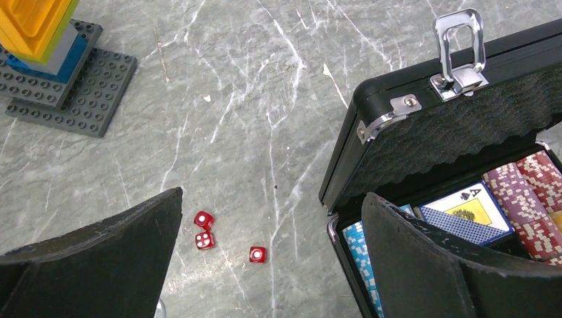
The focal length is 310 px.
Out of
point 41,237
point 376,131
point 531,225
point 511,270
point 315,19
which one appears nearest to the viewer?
point 511,270

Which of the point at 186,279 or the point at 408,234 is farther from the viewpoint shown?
the point at 186,279

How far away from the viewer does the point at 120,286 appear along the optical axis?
0.309 feet

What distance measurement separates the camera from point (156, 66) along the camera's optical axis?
0.46m

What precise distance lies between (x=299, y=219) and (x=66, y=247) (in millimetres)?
313

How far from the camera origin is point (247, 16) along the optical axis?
0.49m

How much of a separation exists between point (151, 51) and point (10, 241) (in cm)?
30.7

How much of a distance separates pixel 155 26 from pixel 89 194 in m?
0.27

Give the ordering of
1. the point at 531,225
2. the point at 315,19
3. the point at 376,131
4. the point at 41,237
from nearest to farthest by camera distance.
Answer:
the point at 376,131 < the point at 531,225 < the point at 41,237 < the point at 315,19

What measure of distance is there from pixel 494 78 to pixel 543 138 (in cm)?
36.1

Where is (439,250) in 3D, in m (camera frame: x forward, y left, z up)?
(0.078, -0.041, -0.023)

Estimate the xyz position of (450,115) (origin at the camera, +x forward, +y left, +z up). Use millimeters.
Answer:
(188, -104, 27)

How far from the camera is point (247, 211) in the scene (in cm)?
38.0

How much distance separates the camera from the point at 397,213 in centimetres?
11.1

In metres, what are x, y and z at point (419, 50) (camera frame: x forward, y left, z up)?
(0.471, -0.213, 0.167)

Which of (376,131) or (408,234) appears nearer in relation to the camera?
(408,234)

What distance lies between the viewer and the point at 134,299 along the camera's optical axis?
4.05 inches

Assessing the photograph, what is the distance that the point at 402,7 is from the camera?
502 millimetres

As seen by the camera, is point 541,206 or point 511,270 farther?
point 541,206

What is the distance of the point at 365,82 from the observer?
0.17 m

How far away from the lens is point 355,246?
327 millimetres

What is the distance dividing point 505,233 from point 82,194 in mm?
503

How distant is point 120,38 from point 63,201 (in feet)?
0.84
